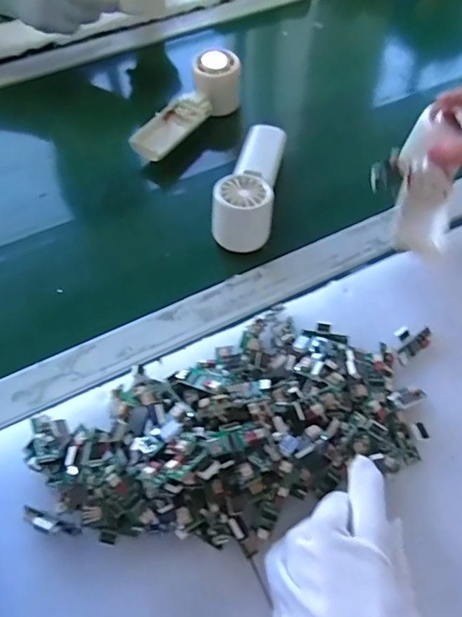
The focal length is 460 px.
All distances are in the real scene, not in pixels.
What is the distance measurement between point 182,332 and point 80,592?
0.205 meters

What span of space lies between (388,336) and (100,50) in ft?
1.814

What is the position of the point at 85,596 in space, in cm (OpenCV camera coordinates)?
(-9.3, 18.3, 29.5)

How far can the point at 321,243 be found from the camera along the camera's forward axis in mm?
456

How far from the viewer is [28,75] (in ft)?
2.055

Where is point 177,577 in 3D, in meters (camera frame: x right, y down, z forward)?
(-0.034, 0.174, 0.299)

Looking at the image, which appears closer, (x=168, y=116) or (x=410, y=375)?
(x=410, y=375)

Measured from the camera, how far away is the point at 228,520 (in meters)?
0.289

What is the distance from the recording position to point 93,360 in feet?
1.319

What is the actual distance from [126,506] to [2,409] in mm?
149

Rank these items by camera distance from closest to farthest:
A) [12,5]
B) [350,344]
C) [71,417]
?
[71,417] → [350,344] → [12,5]

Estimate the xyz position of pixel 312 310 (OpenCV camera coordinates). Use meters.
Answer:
(0.068, 0.002, 0.385)

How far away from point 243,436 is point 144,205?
81.7cm

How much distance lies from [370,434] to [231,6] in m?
0.679

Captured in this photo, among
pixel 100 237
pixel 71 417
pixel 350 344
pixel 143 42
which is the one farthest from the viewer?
pixel 100 237

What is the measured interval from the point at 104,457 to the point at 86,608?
9.2 cm

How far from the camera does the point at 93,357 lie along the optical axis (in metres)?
0.403

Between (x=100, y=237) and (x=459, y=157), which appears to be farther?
(x=100, y=237)

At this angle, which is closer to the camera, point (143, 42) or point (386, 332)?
point (386, 332)

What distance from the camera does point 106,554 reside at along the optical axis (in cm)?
30.1

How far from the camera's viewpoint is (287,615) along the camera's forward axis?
25.1cm

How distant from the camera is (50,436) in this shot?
0.318 m

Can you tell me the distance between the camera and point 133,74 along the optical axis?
71.7 cm
